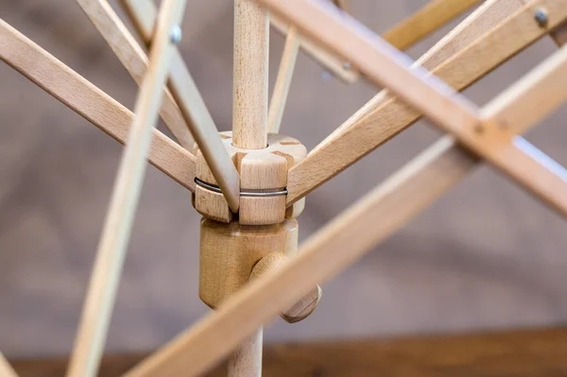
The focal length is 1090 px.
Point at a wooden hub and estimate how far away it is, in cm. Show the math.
Position in the image: (247, 261)
Edge pixels: (200, 248), (320, 289)
Apparent span = √((320 − 200)² + (289 − 248)²) = 127 px
True span ≈ 5.4 cm
Distance = focal length × true span / apparent span = 1090 × 5.4 / 127 = 46.3 cm
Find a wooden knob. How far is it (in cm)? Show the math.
Position in the image: (300, 304)
Edge pixels: (262, 258), (309, 314)
Apparent span = √((309 − 262)² + (314 − 258)²) = 73 px
True span ≈ 3.1 cm
Distance = focal length × true span / apparent span = 1090 × 3.1 / 73 = 46.3 cm
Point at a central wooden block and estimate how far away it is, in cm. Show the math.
Position in the image: (252, 182)
Edge pixels: (196, 209), (306, 153)
Apparent span = √((306 − 196)² + (209 − 153)²) = 123 px
True span ≈ 5.2 cm
Distance = focal length × true span / apparent span = 1090 × 5.2 / 123 = 46.1 cm
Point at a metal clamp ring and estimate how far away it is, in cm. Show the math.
Position in the image: (242, 192)
Edge pixels: (195, 183), (286, 194)
Apparent span = √((286 − 195)² + (194 − 183)²) = 92 px
True span ≈ 3.8 cm
Distance = focal length × true span / apparent span = 1090 × 3.8 / 92 = 45.0 cm
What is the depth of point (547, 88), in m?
0.329
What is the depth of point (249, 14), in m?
0.451
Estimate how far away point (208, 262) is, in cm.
47.2
